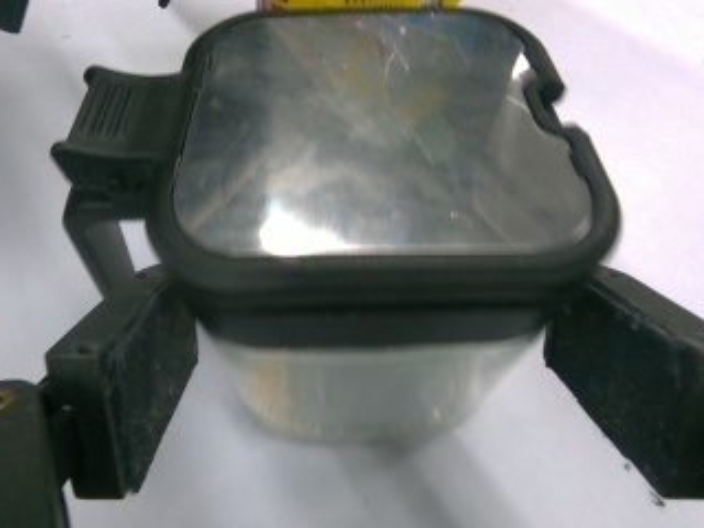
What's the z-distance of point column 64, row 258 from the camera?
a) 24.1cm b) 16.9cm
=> b) 16.9cm
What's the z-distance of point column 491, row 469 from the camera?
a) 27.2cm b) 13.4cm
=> b) 13.4cm
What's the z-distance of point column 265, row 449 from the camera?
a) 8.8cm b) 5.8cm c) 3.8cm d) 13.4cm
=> d) 13.4cm
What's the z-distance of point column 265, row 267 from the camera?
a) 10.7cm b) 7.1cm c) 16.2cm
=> b) 7.1cm
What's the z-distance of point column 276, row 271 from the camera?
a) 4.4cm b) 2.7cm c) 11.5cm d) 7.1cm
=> d) 7.1cm
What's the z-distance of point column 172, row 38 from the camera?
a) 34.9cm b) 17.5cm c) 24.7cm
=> c) 24.7cm
